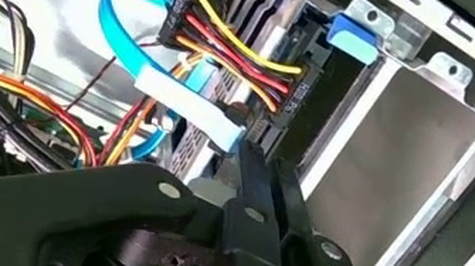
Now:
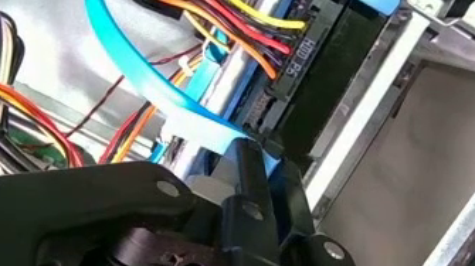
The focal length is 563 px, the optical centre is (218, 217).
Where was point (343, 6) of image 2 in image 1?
[332, 51]
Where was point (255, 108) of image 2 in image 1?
[256, 128]
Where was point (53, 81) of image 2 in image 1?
[52, 56]
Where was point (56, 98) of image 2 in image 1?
[56, 74]
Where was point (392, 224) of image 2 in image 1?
[358, 199]
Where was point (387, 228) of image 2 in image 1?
[354, 202]
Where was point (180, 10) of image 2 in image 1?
[196, 47]
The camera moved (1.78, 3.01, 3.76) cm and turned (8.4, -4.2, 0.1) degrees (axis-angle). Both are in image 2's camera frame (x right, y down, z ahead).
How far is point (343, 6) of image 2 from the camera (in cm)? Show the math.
Match in image 1: (332, 51)
Lens distortion: small
Corrected for the turn = (332, 51) rotated by (-8.4, 4.2, -0.1) degrees = (371, 135)
Parallax in y = 135 − 6 = 129 px
Pixels from centre = 135 − 217 = -82 px
Depth = (focal length × move down − pixels from centre × move ahead) ÷ parallax = (563 × 3.01 − (-82) × 3.76) ÷ 129 = (1694.63 − (-308.32)) ÷ 129 = 2002.95 ÷ 129 = 15.5 cm
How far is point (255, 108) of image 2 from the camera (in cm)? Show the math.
Match in image 1: (256, 128)
Lens distortion: small
Corrected for the turn = (256, 128) rotated by (-8.4, 4.2, -0.1) degrees = (297, 211)
Parallax in y = 211 − 108 = 103 px
Pixels from centre = 211 − 217 = -6 px
Depth = (focal length × move down − pixels from centre × move ahead) ÷ parallax = (563 × 3.01 − (-6) × 3.76) ÷ 103 = (1694.63 − (-22.56)) ÷ 103 = 1717.19 ÷ 103 = 16.7 cm
